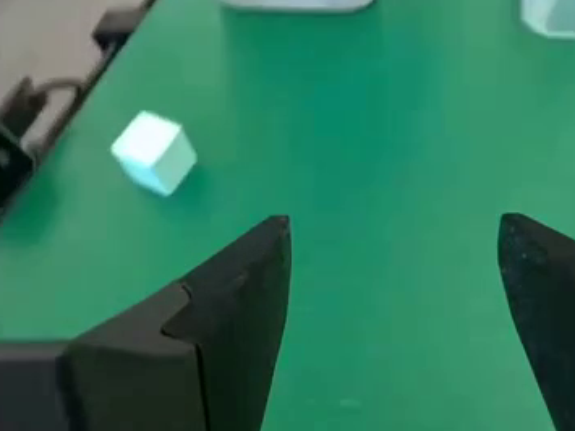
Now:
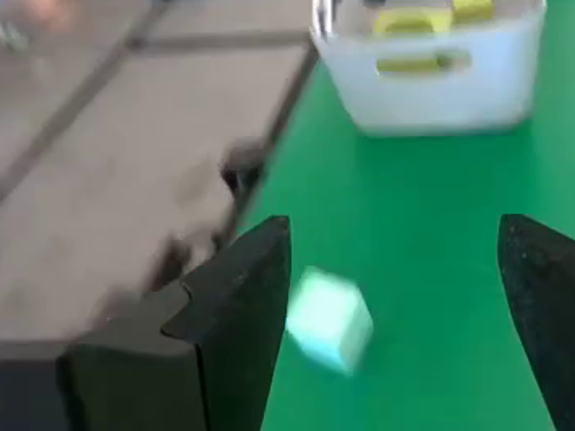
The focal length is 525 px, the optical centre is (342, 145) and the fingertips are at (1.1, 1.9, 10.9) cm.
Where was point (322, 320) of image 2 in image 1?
[143, 150]
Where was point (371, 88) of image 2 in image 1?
out of view
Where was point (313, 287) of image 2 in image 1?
[139, 123]
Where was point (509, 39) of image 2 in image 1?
out of view
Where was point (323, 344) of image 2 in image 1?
[143, 170]
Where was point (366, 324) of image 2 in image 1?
[189, 157]
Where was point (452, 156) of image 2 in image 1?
[302, 32]
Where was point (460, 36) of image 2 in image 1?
out of view
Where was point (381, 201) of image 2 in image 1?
[231, 65]
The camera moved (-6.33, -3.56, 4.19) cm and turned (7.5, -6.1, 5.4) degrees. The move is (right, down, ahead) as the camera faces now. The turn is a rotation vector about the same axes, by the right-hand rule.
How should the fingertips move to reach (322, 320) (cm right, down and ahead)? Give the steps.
Match in image 1: (143, 150)
Lens distortion: small
With the camera's turn undone = (143, 150) rotated by (-7.5, 6.1, -5.4) degrees = (207, 234)
Shift in x = 207 - 322 = -115 px
Pixels from centre = 207 - 342 = -135 px
Depth = (focal length × move right - pixels from centre × move ahead) / shift = (525 × (-6.33) - (-135) × 4.19) / (-115) = (-3323.25 - (-565.65)) / (-115) = -2757.6 / (-115) = 24.0 cm
Right of the camera = (x - centre x) × depth / focal length = (322 - 342) × 24.0 / 525 = -0.9 cm
Down from the camera = (y - centre y) × depth / focal length = (320 - 145) × 24.0 / 525 = 8.0 cm
From the fingertips = (right, down, depth) - fingertips = (-0.9, 8.0, 24.0) - (1.1, 1.9, 10.9) = (-2.0, 6.1, 13.1) cm
Would the fingertips close on that exact spot? no
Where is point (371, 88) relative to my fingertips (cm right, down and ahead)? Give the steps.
Match in image 1: out of view, so can't triangulate
Depth ≈ 32.4 cm
Right of the camera = (x - centre x) × depth / focal length = (371 - 342) × 32.4 / 525 = 1.8 cm
Down from the camera = (y - centre y) × depth / focal length = (88 - 145) × 32.4 / 525 = -3.5 cm
From the fingertips = (right, down, depth) - fingertips = (1.8, -3.5, 32.4) - (1.1, 1.9, 10.9) = (0.7, -5.4, 21.5) cm
Would the fingertips close on that exact spot? no
